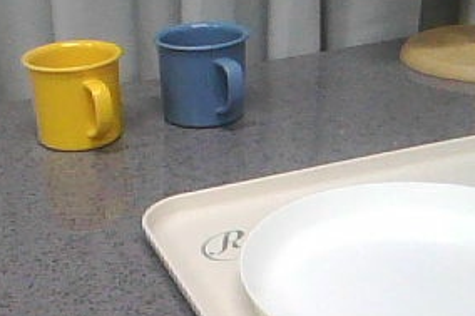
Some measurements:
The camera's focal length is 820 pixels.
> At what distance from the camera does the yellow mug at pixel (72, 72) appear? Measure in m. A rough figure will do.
0.60 m
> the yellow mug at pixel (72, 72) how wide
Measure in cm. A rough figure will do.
7 cm
